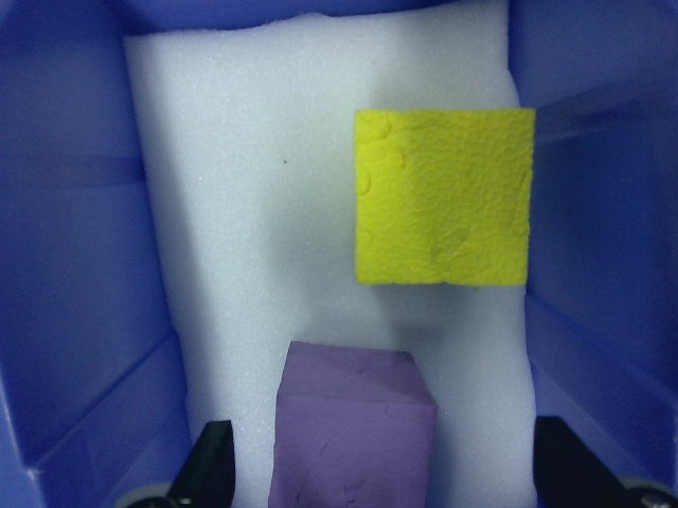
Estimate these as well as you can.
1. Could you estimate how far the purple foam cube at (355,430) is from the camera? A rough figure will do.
185mm
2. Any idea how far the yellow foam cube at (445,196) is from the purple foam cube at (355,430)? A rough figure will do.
93mm
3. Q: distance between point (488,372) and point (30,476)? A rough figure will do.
190mm
